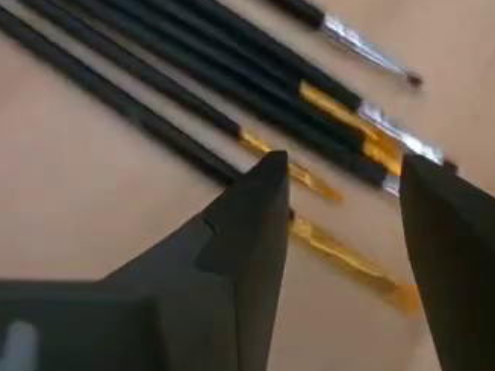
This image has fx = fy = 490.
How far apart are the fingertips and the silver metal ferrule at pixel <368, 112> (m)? 0.045 m
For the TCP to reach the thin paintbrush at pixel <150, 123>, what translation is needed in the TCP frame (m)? Left: 0.051 m, then up: 0.012 m, then forward: 0.022 m
